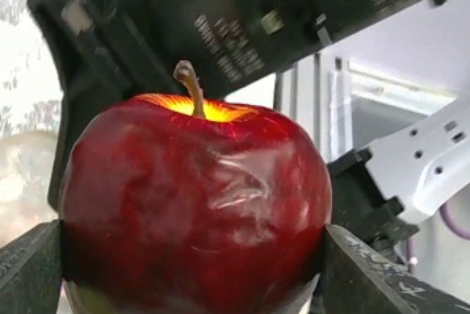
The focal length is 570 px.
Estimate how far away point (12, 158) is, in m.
0.26
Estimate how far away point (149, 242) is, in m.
0.13
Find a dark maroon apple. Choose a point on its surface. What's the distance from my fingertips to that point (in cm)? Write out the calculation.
Where the fingertips would meet: pixel (190, 238), depth ≈ 14.9 cm
Dark maroon apple: pixel (197, 187), depth ≈ 12.5 cm
Ahead = object depth − fingertip depth = 12.5 − 14.9 = -2.4 cm
Right of the fingertips ≈ 0.2 cm
Down from the fingertips ≈ -1.4 cm
Straight-line distance = √(ahead² + right² + down²) = √((-2.4)² + 0.2² + (-1.4)²) = 2.8 cm
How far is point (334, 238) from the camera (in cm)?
13.3
